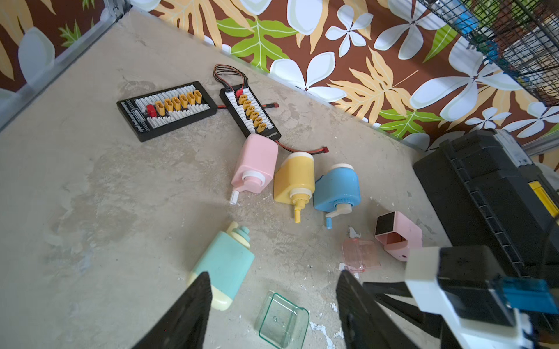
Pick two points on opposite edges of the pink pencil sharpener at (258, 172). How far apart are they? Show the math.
True size: about 5.6 cm
Edge pixels: (236, 166), (272, 177)
Size in pixels = sqrt((272 - 236)^2 + (177 - 166)^2) = 38 px
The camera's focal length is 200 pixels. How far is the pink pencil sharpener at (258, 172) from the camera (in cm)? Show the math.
Depth = focal length * true size / size in pixels = 200 * 5.6 / 38 = 29.5 cm
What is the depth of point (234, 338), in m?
0.26
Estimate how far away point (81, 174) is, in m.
0.26
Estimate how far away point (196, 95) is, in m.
0.36
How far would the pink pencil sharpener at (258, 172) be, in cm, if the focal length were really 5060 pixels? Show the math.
Depth = focal length * true size / size in pixels = 5060 * 5.6 / 38 = 745.7 cm
